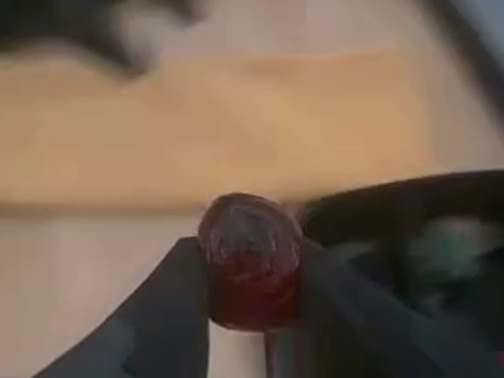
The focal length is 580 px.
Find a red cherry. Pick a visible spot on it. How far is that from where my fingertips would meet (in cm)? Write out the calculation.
Where the fingertips would meet: pixel (246, 282), depth ≈ 10.9 cm
Red cherry: pixel (250, 237), depth ≈ 10.0 cm
Ahead = object depth - fingertip depth = 10.0 - 10.9 = -0.9 cm
Right of the fingertips ≈ 0.0 cm
Down from the fingertips ≈ -0.9 cm
Total distance = √(ahead² + right² + down²) = √((-0.9)² + 0.0² + (-0.9)²) = 1.3 cm
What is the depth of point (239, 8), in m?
0.46
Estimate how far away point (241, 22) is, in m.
0.45
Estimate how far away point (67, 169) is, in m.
0.39
